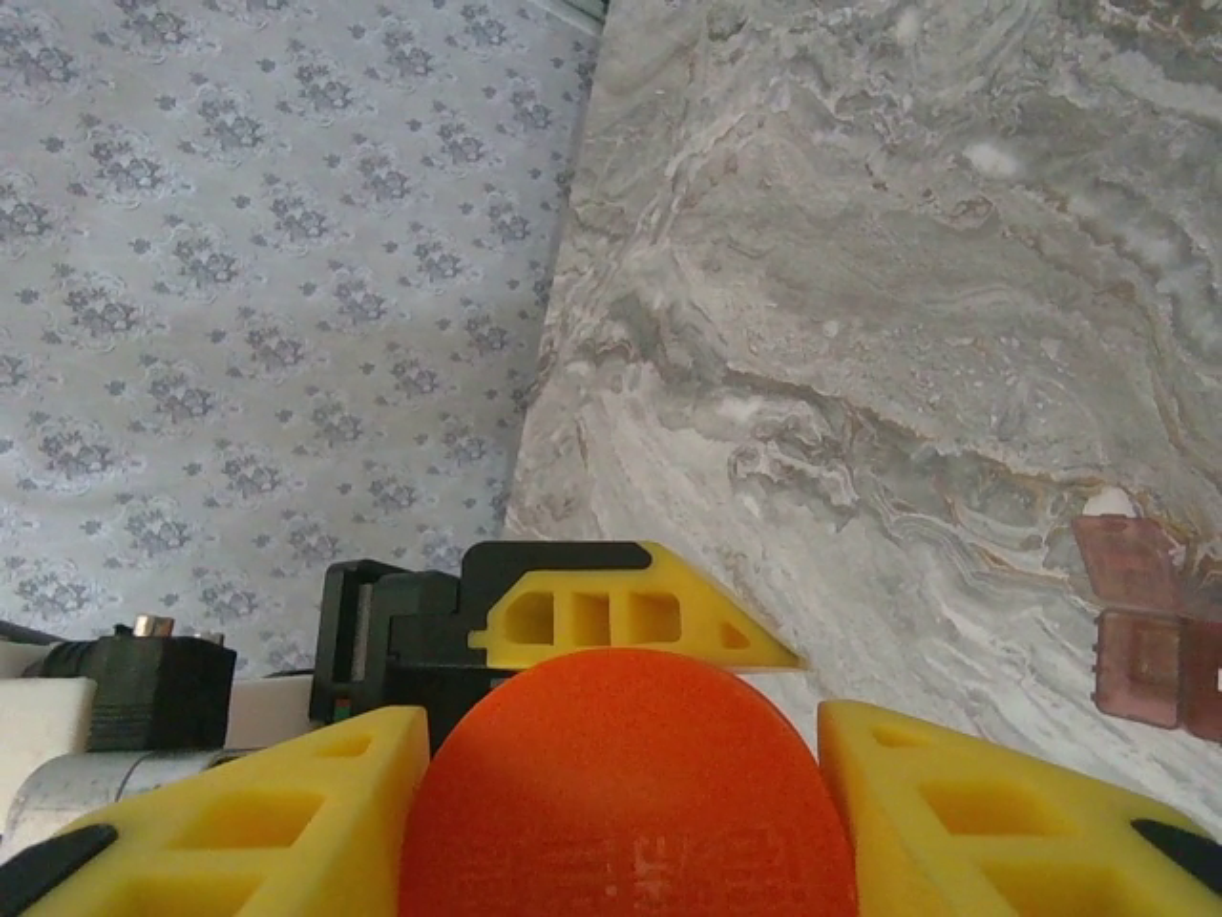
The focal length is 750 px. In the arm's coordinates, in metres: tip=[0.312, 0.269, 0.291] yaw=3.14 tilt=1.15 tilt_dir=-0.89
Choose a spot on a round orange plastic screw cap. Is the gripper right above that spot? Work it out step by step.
Round orange plastic screw cap: at (621, 782)
Spot straight below the gripper: (622, 741)
Error right in the image ≈ 0.012 m
Error up in the image ≈ -0.004 m
Image right, in the arm's axes = (cos(yaw), sin(yaw)) = (cos(3.14), sin(3.14)) = (-1.000, 0.002)
Image up, in the arm's axes = (-sin(yaw), cos(yaw)) = (-0.002, -1.000)
Move = error right × image right + error up × image up = 0.012 × (-1.000, 0.002) + (-0.004) × (-0.002, -1.000) = (-0.012, 0.004) m
New position = tip + move = (0.312, 0.269) + (-0.012, 0.004) = (0.300, 0.273) m
Length of the move = √((-0.012)² + 0.004²) = 0.013 m
Lined up (within 0.02 m)? 0.013 < 0.02, so yes
